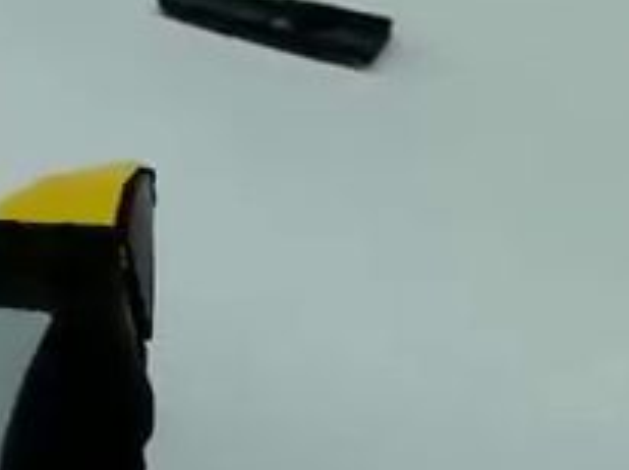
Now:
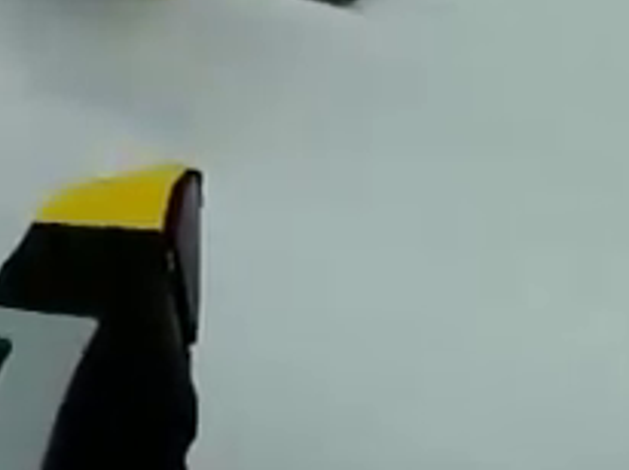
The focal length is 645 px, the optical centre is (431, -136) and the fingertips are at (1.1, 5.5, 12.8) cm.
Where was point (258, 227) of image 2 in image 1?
[278, 274]
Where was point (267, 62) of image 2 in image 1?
[286, 120]
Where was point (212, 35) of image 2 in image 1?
[231, 93]
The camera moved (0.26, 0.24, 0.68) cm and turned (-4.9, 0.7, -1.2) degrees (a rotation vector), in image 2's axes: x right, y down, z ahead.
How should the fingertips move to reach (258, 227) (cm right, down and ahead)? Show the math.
Match in image 1: (278, 274)
Lens distortion: too large to triangulate
Depth ≈ 20.7 cm
Right of the camera ≈ -6.5 cm
Down from the camera ≈ 13.6 cm
Offset = (right, down, depth) - fingertips = (-6.5, 13.6, 20.7) - (1.1, 5.5, 12.8) = (-7.6, 8.1, 7.9) cm
Between the fingers? no
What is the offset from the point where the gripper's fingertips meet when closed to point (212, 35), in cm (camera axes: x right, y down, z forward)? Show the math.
Match in image 1: (231, 93)
Lens distortion: too large to triangulate
Depth ≈ 30.5 cm
Right of the camera ≈ -11.1 cm
Down from the camera ≈ 8.6 cm
Offset = (right, down, depth) - fingertips = (-11.1, 8.6, 30.5) - (1.1, 5.5, 12.8) = (-12.2, 3.1, 17.7) cm
Between the fingers? no
